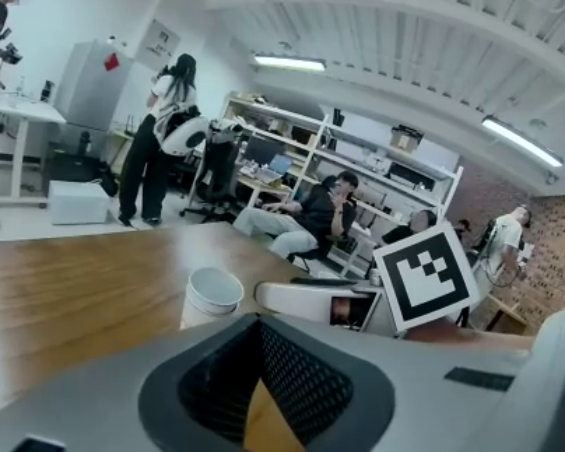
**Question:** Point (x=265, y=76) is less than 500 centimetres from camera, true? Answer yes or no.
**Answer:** Yes

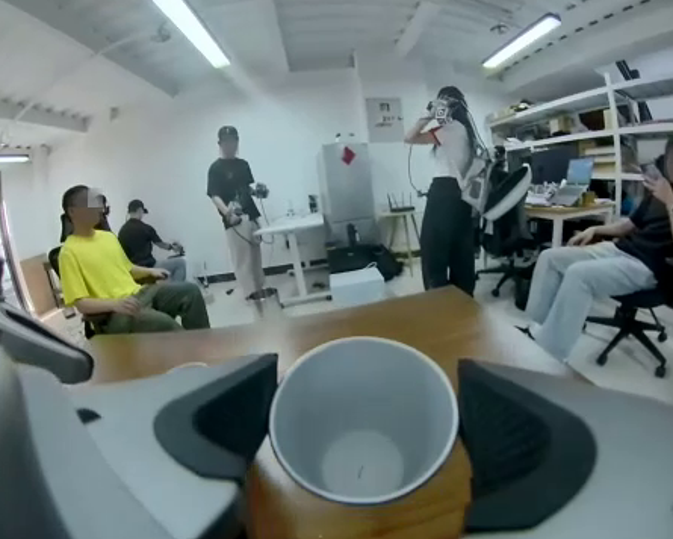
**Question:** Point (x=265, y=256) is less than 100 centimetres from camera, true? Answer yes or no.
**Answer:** No

